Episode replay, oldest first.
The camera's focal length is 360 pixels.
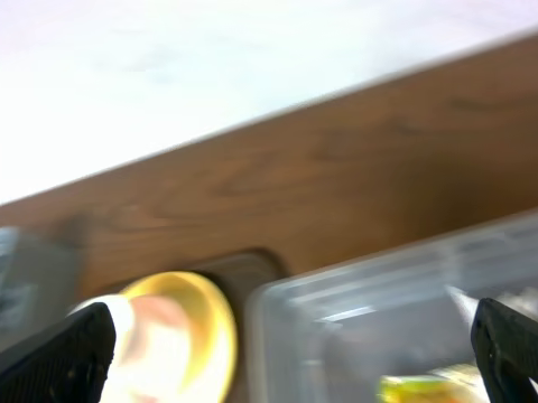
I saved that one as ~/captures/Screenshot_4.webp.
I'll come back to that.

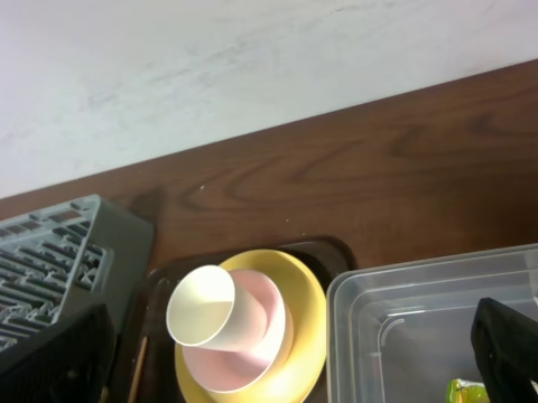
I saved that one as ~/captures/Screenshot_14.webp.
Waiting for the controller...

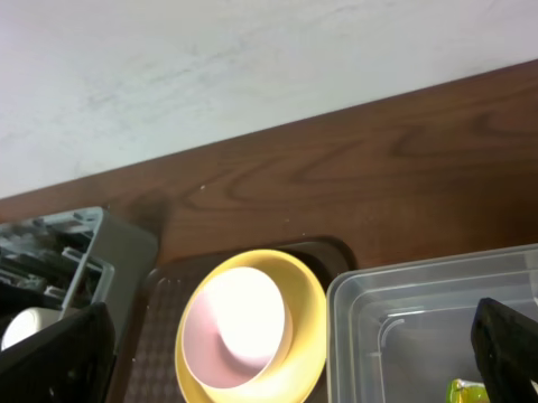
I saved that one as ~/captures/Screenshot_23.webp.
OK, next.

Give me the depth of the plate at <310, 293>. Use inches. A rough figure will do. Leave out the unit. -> 15
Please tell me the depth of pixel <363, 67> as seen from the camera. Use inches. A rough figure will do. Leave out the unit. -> 18
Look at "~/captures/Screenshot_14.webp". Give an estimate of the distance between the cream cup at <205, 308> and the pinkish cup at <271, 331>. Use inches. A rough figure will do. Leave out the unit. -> 3
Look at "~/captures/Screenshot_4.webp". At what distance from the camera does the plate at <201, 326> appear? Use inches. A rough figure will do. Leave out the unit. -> 15
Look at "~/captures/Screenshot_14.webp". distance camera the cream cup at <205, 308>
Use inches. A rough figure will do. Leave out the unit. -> 14
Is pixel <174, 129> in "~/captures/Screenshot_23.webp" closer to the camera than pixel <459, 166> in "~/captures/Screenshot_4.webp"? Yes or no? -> No.
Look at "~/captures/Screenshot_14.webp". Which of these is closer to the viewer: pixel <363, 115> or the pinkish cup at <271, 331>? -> pinkish cup at <271, 331>
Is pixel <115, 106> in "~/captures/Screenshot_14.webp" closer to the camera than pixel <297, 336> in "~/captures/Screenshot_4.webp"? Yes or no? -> No.
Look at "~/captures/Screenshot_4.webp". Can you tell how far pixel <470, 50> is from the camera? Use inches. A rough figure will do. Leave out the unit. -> 17
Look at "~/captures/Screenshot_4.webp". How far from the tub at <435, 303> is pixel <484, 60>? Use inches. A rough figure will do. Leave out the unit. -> 12
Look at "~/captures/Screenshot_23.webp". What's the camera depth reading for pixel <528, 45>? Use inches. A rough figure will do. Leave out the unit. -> 15
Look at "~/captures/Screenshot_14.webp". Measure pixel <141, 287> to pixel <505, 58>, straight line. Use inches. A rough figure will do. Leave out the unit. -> 22
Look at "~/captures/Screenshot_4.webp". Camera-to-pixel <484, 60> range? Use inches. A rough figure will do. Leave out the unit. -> 16
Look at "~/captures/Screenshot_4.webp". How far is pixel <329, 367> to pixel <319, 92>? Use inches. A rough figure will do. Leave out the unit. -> 13
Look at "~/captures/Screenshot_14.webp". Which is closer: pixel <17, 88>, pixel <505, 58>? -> pixel <505, 58>
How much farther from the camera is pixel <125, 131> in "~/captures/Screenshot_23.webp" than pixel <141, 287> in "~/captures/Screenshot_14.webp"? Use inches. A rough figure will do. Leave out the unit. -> 4
